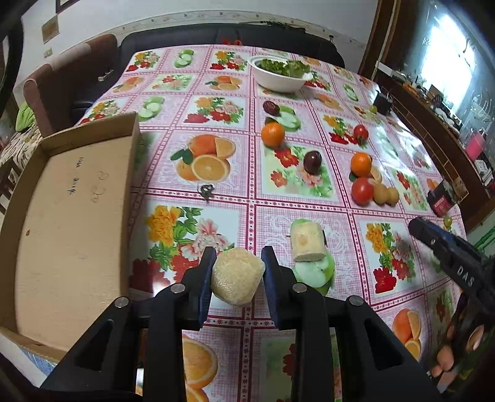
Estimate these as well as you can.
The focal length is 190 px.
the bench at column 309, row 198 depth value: 212 millimeters
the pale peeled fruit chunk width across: 28 millimeters
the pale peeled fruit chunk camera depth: 97 millimeters
